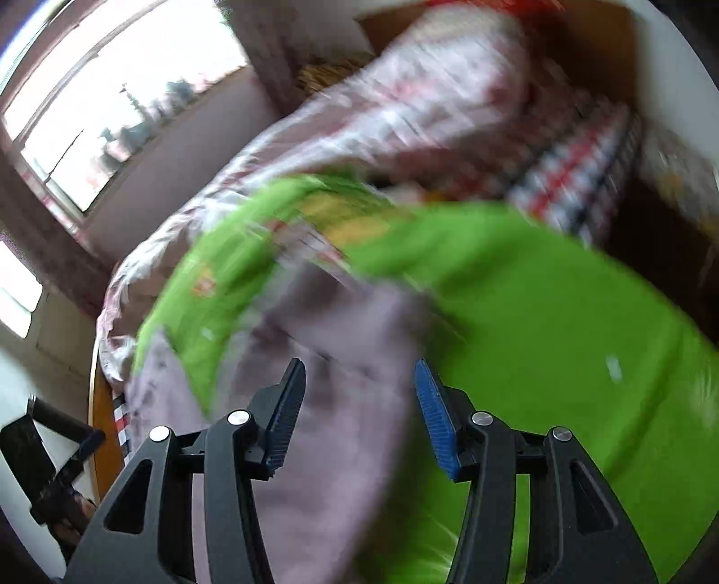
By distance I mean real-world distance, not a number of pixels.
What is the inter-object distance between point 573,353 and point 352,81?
126.0 centimetres

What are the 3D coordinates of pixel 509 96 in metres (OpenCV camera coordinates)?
(0.382, -0.512, 0.496)

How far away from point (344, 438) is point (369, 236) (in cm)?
16.4

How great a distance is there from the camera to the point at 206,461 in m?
0.054

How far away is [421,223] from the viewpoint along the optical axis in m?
0.229

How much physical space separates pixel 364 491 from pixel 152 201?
1943mm

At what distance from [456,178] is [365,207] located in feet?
1.016

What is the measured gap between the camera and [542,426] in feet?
0.387

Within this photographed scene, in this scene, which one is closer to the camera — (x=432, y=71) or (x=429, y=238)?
(x=429, y=238)

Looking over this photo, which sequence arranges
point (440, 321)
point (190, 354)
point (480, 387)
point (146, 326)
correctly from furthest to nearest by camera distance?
point (146, 326)
point (190, 354)
point (440, 321)
point (480, 387)

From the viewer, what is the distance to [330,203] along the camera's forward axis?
0.935 ft

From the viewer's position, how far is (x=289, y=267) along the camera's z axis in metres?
0.251

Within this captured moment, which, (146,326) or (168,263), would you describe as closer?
(146,326)

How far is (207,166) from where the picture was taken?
1452 mm

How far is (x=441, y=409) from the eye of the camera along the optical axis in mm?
84

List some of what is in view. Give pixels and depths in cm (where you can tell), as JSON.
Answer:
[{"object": "pants", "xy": [342, 360], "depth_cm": 18.1}, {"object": "window", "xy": [113, 103]}, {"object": "green blanket", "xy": [562, 315], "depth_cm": 14.5}]

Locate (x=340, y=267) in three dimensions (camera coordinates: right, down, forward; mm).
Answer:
(-17, -24, 228)

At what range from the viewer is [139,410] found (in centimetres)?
24.1
